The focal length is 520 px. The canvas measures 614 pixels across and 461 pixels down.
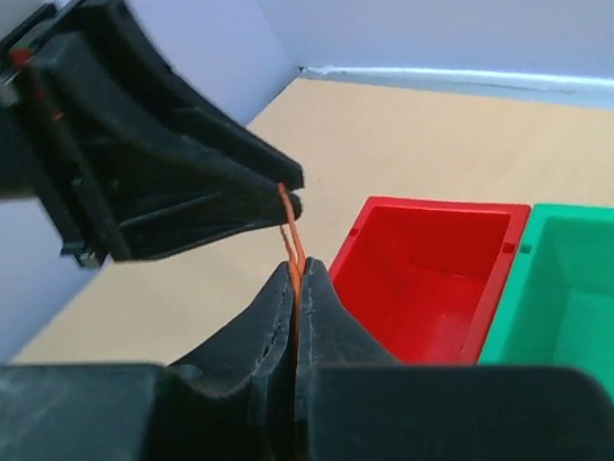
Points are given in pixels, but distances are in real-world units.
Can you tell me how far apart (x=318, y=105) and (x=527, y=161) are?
0.320m

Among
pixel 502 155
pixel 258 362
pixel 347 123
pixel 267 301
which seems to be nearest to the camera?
pixel 258 362

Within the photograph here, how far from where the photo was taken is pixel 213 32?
29.59 inches

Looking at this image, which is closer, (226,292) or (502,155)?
(502,155)

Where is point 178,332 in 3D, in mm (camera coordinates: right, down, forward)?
(-125, 99, 518)

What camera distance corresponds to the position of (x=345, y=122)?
2.037 ft

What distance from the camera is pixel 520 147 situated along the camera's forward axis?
449 millimetres

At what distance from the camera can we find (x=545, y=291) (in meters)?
0.315

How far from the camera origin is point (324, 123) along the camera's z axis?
642 mm

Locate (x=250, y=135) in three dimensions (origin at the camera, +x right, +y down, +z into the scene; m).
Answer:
(-0.027, -0.045, 0.246)

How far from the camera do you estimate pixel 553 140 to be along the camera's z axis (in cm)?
43.3

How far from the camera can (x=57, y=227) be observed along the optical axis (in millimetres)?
216

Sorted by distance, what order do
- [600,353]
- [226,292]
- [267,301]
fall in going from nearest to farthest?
[267,301] → [600,353] → [226,292]

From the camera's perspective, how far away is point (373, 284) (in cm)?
39.3

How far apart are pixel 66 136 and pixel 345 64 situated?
57.4 centimetres

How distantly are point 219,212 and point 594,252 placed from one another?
217 millimetres

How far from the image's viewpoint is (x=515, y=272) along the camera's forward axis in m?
0.288

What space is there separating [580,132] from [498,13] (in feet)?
0.463

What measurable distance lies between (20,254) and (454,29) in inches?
23.33

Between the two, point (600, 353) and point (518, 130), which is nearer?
point (600, 353)

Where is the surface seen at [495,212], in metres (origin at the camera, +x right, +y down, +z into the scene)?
(0.115, -0.011, 0.315)

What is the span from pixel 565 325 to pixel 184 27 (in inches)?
24.66

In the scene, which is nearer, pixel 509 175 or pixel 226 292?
pixel 509 175
